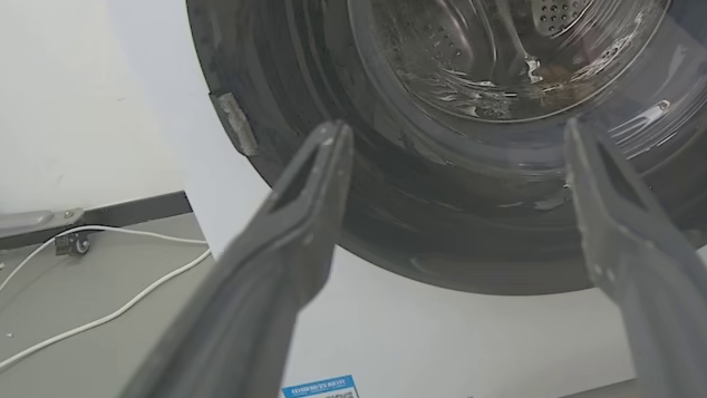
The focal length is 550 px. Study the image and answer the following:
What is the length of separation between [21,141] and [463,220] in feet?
3.185

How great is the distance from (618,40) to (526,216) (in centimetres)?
17.0

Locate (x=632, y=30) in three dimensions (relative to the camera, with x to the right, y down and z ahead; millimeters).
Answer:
(232, -138, 411)

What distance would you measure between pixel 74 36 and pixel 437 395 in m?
0.835

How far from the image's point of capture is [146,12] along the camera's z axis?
363 mm

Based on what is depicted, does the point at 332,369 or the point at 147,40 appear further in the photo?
the point at 332,369

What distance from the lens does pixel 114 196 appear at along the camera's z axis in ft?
3.923

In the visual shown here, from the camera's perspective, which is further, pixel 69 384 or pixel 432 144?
pixel 69 384

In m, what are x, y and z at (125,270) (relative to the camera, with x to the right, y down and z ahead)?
(-0.396, 0.120, 1.108)

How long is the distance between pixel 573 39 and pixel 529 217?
156 millimetres

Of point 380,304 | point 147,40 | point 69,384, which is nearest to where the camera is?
point 147,40

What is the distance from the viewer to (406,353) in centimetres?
56.2

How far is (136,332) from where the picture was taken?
95.9 centimetres

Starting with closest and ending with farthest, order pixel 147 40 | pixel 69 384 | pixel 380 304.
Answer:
pixel 147 40, pixel 380 304, pixel 69 384

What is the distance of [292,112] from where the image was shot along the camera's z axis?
382 millimetres

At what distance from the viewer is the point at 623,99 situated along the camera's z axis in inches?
16.81

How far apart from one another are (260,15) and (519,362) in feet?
1.413

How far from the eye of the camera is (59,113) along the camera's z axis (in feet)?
3.565

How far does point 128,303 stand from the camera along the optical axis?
1.021 metres

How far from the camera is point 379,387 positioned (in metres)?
0.588

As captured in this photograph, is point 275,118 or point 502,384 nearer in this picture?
point 275,118

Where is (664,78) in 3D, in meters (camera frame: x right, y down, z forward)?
(0.255, -0.096, 0.406)

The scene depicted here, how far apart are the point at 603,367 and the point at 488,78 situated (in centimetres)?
35.7
